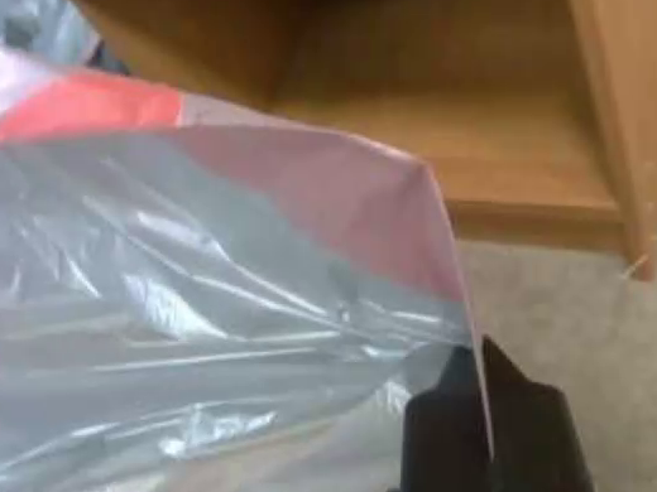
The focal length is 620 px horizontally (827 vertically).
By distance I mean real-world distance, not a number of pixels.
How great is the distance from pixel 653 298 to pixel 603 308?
38 millimetres

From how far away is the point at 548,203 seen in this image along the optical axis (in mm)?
441

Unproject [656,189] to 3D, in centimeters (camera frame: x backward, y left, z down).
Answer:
(-43.4, -24.5, -3.3)

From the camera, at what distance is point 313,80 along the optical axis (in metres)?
0.65

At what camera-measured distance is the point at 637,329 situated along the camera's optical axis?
0.43 meters

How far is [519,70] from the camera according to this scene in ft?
1.67

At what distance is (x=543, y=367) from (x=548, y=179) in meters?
0.11

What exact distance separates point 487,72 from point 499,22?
4.4 centimetres

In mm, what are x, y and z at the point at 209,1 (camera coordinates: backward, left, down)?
(-618, 108, -169)

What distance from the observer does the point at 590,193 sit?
1.400ft

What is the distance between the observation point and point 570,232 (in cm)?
47.0

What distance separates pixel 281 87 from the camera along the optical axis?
67.5 centimetres

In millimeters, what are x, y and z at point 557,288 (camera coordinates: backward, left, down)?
(-477, -184, 25)

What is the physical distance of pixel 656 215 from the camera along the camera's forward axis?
1.429 feet

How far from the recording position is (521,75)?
50.4 cm
